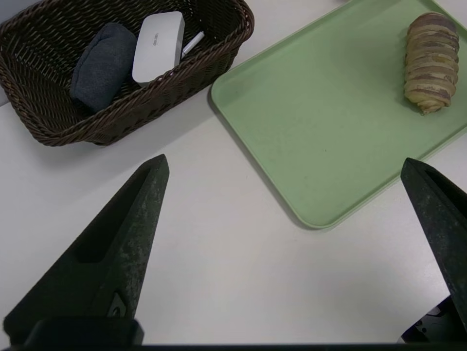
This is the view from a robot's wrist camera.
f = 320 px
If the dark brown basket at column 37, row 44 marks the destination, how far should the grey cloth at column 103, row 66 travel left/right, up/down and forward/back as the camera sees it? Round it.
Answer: Left by 9 centimetres, up by 3 centimetres, back by 0 centimetres.
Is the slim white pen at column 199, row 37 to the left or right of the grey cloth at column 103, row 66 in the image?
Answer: Right.
